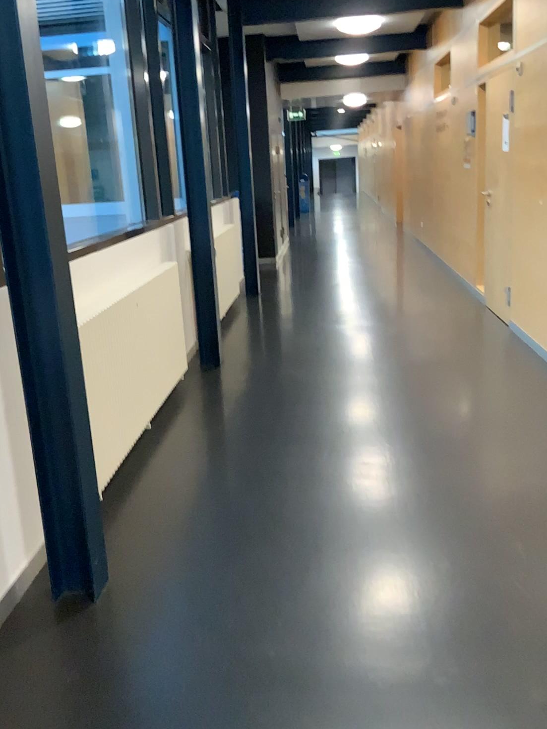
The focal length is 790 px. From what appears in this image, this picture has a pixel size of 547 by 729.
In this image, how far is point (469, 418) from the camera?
4363mm

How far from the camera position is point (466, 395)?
4739 millimetres

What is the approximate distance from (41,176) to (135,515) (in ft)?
5.14

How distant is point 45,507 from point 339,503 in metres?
1.28

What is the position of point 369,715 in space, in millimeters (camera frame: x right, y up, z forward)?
(251, -921, 2081)

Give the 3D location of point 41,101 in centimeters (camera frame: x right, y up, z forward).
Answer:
(-70, 79, 238)

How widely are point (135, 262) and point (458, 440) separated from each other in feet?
6.30

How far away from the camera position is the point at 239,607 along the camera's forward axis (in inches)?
104

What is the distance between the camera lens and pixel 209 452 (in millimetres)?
4079

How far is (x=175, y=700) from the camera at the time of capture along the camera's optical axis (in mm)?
2179

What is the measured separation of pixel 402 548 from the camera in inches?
117

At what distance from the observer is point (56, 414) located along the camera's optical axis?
8.53 feet

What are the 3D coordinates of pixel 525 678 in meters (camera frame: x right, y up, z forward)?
(0.70, -0.87, 2.20)

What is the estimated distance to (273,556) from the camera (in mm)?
2971

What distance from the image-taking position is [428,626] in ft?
8.10

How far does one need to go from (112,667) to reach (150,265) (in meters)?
2.55
